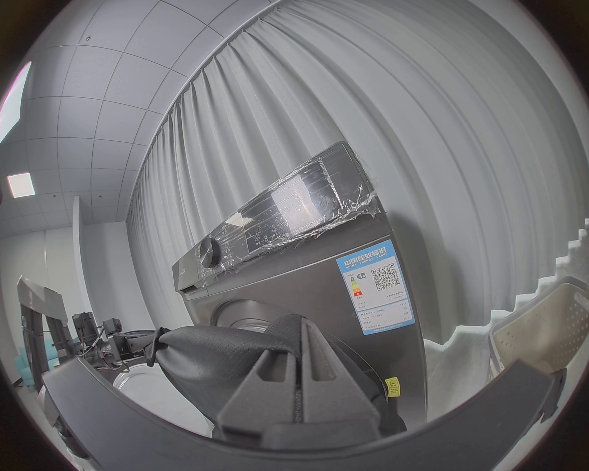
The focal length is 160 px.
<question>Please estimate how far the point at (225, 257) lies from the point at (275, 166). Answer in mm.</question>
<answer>692</answer>
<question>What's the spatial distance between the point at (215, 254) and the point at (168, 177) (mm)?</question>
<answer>1744</answer>
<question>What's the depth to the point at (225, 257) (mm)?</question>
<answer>270</answer>
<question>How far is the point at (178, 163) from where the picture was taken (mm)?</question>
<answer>1240</answer>
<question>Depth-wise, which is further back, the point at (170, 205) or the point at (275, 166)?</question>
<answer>point at (170, 205)</answer>
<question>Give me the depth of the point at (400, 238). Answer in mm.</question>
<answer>626</answer>
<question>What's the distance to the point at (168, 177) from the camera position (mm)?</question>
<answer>1364</answer>
